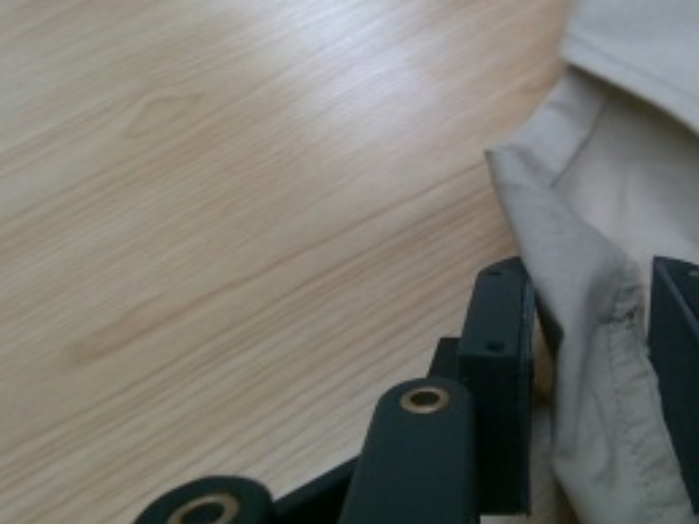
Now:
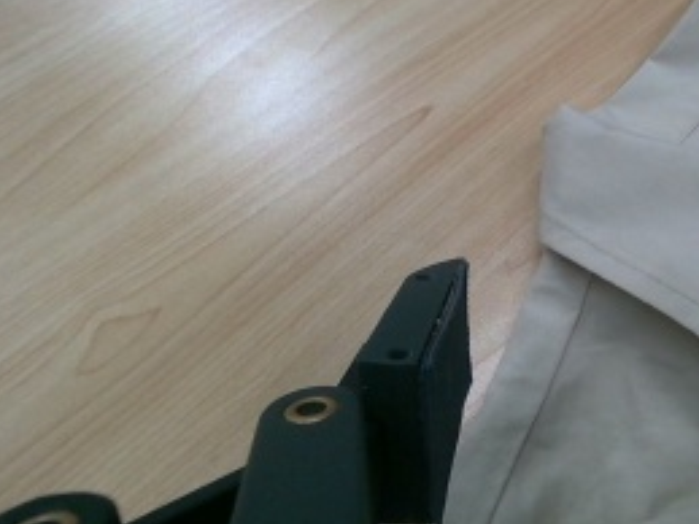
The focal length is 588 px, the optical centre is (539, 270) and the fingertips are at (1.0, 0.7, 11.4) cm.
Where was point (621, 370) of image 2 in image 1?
[619, 181]
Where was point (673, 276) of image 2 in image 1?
[682, 80]
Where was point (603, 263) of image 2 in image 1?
[615, 70]
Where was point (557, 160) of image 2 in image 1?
out of view
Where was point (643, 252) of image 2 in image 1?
[657, 61]
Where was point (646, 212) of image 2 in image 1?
[665, 28]
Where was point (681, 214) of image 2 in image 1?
out of view
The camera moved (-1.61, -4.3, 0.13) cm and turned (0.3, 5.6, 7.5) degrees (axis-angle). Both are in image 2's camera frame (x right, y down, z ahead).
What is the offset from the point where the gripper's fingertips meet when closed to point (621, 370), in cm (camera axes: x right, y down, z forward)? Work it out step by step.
Match in image 1: (619, 181)
Lens distortion: small
With the camera's turn undone = (619, 181) rotated by (-0.3, -5.6, -7.5) degrees = (549, 179)
Disparity in y = 179 - 370 = -191 px
Pixels from centre = 179 - 270 = -91 px
Depth = (focal length * move down - pixels from centre * move ahead) / disparity = (588 * (-4.3) - (-91) * 0.13) / (-191) = (-2528.4 - (-11.83)) / (-191) = -2516.57 / (-191) = 13.2 cm
Right of the camera = (x - centre x) * depth / focal length = (621 - 539) * 13.2 / 588 = 1.8 cm
Down from the camera = (y - centre y) * depth / focal length = (370 - 270) * 13.2 / 588 = 2.2 cm
Offset = (right, down, depth) - fingertips = (1.8, 2.2, 13.2) - (1.0, 0.7, 11.4) = (0.8, 1.5, 1.8) cm
Between the fingers? no
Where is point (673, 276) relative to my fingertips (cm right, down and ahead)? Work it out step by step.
Match in image 1: (682, 80)
Lens distortion: small
With the camera's turn undone = (682, 80) rotated by (-0.3, -5.6, -7.5) degrees = (597, 73)
Disparity in y = 73 - 276 = -203 px
Pixels from centre = 73 - 270 = -197 px
Depth = (focal length * move down - pixels from centre * move ahead) / disparity = (588 * (-4.3) - (-197) * 0.13) / (-203) = (-2528.4 - (-25.61)) / (-203) = -2502.79 / (-203) = 12.3 cm
Right of the camera = (x - centre x) * depth / focal length = (673 - 539) * 12.3 / 588 = 2.8 cm
Down from the camera = (y - centre y) * depth / focal length = (276 - 270) * 12.3 / 588 = 0.1 cm
Offset = (right, down, depth) - fingertips = (2.8, 0.1, 12.3) - (1.0, 0.7, 11.4) = (1.8, -0.6, 0.9) cm
Between the fingers? maybe
